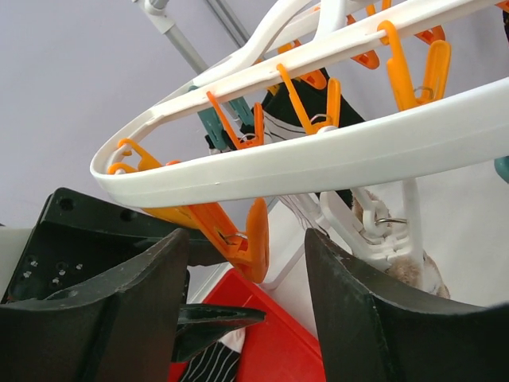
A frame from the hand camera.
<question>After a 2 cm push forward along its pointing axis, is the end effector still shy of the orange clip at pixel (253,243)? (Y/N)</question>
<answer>N.</answer>
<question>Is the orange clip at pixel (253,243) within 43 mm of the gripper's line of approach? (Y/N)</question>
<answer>Y.</answer>
